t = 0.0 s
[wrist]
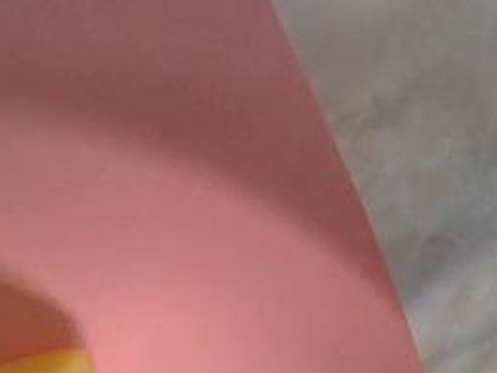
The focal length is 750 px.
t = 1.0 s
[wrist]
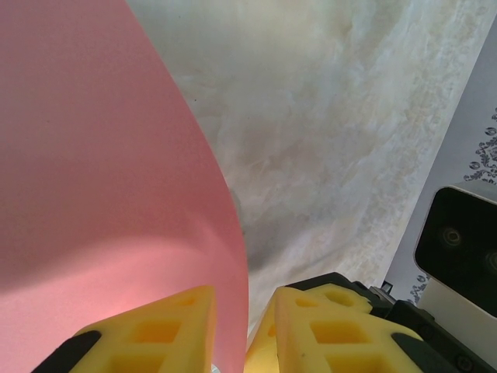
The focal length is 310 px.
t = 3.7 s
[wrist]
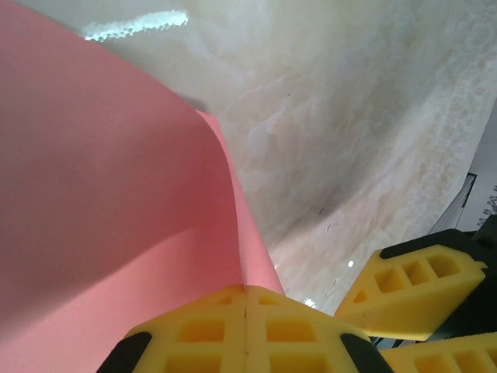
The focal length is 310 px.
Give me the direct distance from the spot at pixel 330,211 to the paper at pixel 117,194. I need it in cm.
13.7 centimetres
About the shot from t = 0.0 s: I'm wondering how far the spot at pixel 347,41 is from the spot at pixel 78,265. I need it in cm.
7.5 centimetres
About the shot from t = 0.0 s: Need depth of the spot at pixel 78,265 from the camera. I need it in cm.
9.5 centimetres
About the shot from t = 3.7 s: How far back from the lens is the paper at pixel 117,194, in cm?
8.7 centimetres
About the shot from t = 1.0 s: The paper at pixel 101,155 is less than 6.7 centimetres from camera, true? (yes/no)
no
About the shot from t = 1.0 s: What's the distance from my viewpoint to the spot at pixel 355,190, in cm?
27.0 centimetres
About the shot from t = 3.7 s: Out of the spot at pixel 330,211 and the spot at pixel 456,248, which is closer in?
the spot at pixel 456,248
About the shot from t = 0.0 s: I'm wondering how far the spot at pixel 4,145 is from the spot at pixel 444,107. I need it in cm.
12.2 centimetres
